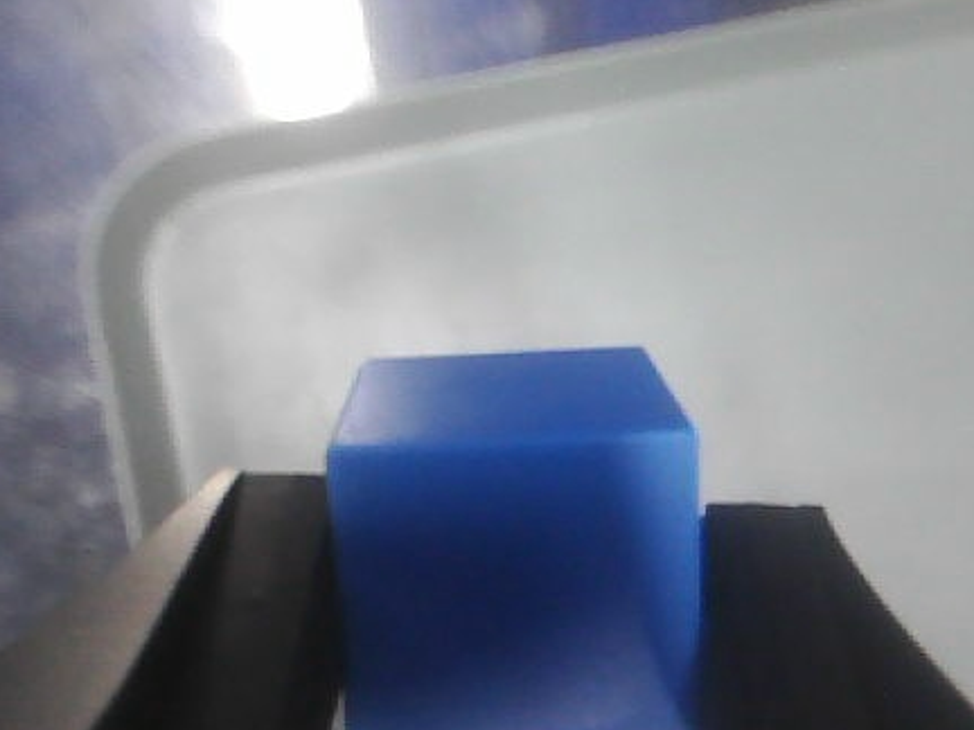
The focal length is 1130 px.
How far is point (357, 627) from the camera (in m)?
0.105
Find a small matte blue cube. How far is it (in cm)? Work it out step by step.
Location: (515, 490)
Edge pixels: (338, 571), (696, 555)
Size in the image = sqrt((696 - 338)^2 + (571 - 555)^2) = 358 px
Actual size: about 3.3 cm
Depth = focal length * actual size / size in the image = 1130 * 3.3 / 358 = 10.4 cm
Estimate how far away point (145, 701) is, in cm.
8.0
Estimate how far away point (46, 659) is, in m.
0.081
